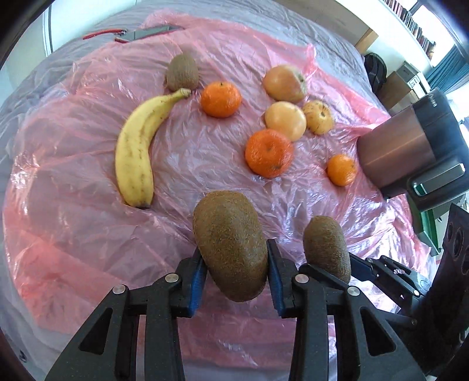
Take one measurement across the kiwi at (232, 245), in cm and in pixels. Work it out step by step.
Actual size: about 3.4 cm
Endpoints: (201, 255), (262, 236)
Apparent size = sqrt((262 - 201)^2 + (255 - 236)^2) = 64 px
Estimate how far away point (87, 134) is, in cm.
12.0
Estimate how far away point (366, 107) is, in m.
0.32
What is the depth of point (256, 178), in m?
0.17
